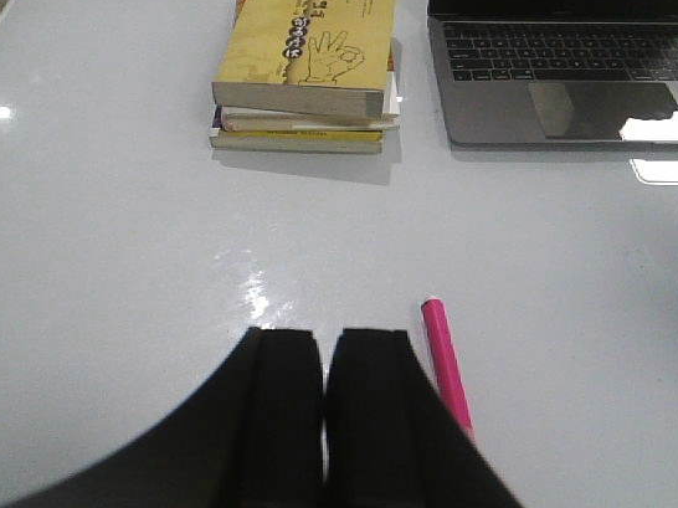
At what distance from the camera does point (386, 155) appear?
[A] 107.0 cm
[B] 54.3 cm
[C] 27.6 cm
B
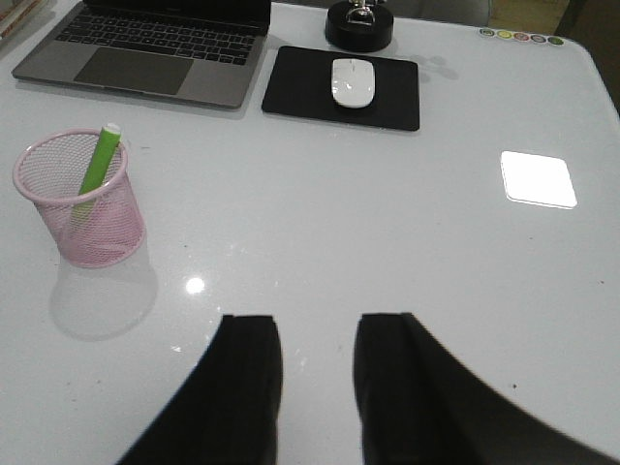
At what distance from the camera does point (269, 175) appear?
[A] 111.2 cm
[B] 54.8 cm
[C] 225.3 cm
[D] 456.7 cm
B
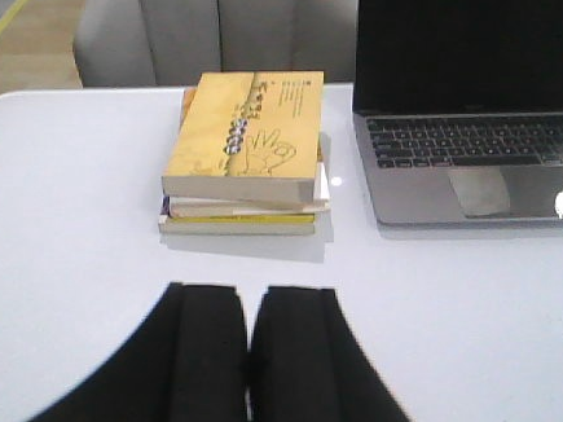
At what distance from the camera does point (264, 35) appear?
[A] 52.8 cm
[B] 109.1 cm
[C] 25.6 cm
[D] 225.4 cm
B
